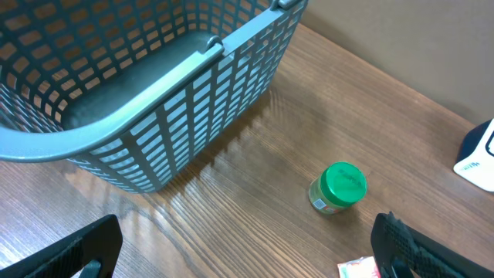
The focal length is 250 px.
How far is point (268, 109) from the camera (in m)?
0.535
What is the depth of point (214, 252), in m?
0.388
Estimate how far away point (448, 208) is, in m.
0.475
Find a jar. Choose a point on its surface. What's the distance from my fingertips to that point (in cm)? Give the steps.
Where the fingertips would meet: pixel (245, 228), depth ~ 9.5 cm
Jar: pixel (338, 188), depth ~ 37.4 cm
Forward = object depth - fingertip depth = 37.4 - 9.5 = 27.9 cm
Right of the fingertips ~ 13.7 cm
Down from the fingertips ~ 4.0 cm
Straight-line distance = sqrt(forward**2 + right**2 + down**2) = sqrt(27.9**2 + 13.7**2 + 4.0**2) = 31.3 cm
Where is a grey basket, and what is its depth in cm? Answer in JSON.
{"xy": [133, 74], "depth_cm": 50.6}
